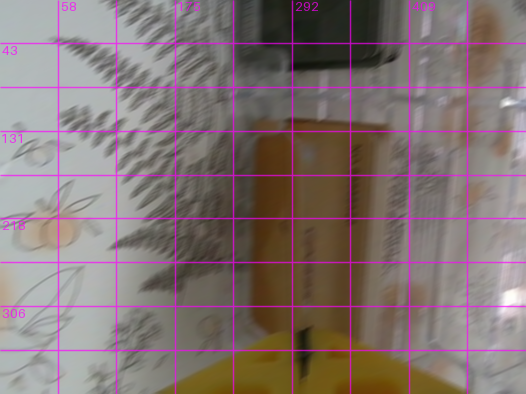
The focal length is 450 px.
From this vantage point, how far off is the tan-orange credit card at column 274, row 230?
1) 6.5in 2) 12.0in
1)
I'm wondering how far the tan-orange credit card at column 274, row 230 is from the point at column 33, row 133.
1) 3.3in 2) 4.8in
1)
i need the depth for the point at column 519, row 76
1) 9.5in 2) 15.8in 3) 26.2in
1)
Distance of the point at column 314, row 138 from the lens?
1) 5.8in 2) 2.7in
1)
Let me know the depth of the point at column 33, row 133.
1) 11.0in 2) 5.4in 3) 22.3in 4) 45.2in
2)
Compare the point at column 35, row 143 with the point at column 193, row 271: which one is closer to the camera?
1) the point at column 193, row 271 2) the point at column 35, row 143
2)
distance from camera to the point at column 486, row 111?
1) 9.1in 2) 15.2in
1)
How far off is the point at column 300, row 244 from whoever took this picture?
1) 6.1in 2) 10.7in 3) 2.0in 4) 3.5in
1)
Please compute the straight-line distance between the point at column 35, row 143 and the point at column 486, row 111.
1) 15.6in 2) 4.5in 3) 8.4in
3)
